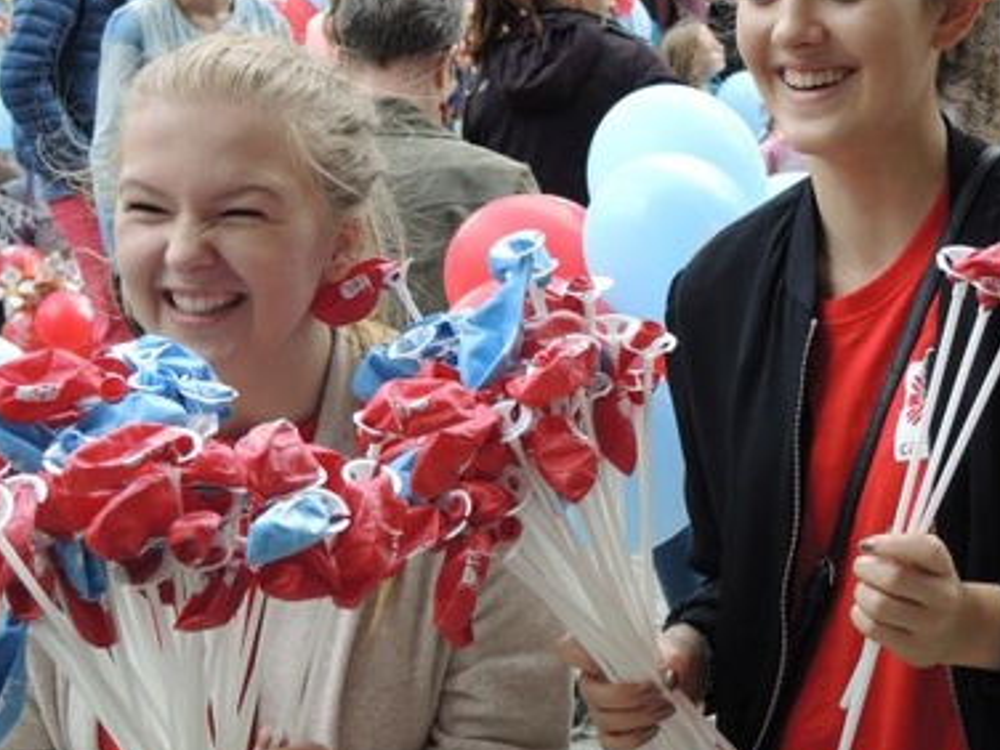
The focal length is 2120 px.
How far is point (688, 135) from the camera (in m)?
4.58
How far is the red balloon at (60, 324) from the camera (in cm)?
224.7
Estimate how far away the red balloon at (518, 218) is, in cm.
420.7
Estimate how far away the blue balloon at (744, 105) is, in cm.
709.0
